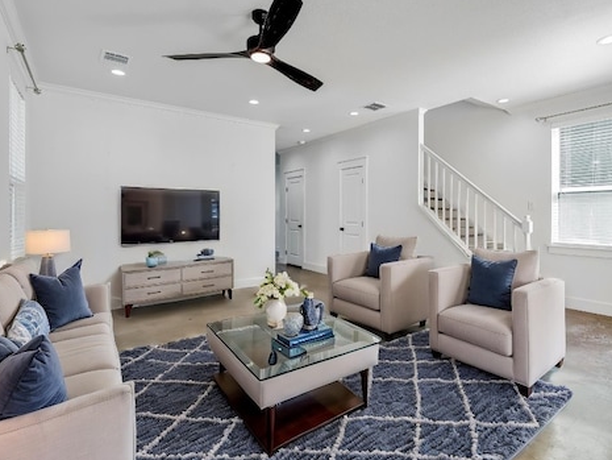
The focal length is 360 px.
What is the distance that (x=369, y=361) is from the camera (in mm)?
2157

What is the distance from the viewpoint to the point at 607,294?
386cm

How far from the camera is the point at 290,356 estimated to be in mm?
2082

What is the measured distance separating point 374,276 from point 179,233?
268cm

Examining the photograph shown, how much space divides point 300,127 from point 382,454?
5059 millimetres

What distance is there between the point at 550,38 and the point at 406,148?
2.45 metres

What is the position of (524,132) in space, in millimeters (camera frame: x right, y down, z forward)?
(2897, -1291, 4515)

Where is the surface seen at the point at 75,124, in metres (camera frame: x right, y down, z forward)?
(-2.64, -1.23, 4.35)

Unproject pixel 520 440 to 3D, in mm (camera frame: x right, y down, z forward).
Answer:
(1111, 1081, 1843)

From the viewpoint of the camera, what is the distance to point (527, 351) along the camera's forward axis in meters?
2.22

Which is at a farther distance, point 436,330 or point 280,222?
point 280,222

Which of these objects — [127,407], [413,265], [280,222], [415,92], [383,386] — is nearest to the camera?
[127,407]

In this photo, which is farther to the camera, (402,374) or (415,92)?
(415,92)

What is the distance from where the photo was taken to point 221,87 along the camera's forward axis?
13.5 ft

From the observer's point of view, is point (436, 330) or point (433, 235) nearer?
point (436, 330)

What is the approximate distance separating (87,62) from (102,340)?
2.72m

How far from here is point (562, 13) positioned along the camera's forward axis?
7.78ft

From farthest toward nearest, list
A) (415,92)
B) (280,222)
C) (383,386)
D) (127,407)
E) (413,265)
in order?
(280,222) > (415,92) > (413,265) > (383,386) > (127,407)

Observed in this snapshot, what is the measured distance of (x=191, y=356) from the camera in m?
3.01

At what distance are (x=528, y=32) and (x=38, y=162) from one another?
16.3 feet

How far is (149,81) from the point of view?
3.95m

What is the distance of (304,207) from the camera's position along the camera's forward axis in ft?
24.0

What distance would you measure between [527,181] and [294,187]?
4.46 metres
